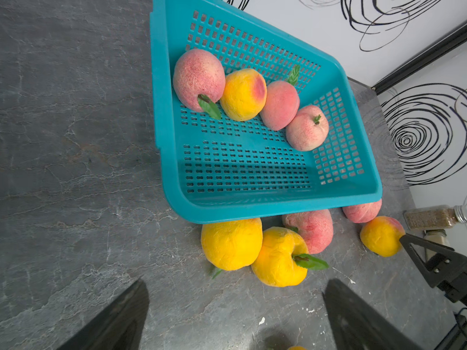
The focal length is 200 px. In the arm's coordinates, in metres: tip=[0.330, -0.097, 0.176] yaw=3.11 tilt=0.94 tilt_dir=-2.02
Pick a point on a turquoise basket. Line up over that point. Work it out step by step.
Turquoise basket: at (260, 212)
Going straight down, the gripper lands at: (166, 269)
Error right in the picture ≈ 0.062 m
Error up in the picture ≈ 0.051 m
Picture right, in the arm's axes = (cos(yaw), sin(yaw)) = (cos(3.11), sin(3.11)) = (-1.000, 0.032)
Picture up, in the arm's axes = (-sin(yaw), cos(yaw)) = (-0.032, -1.000)
Move = error right · picture right + error up · picture up = 0.062 · (-1.000, 0.032) + 0.051 · (-0.032, -1.000) = (-0.064, -0.049) m
Target = tip + move = (0.330, -0.097) + (-0.064, -0.049) = (0.266, -0.146) m
Length of the move = √((-0.064)² + (-0.049)²) = 0.081 m
Lined up before moving (within 0.02 m)? 0.081 ≥ 0.02, so no
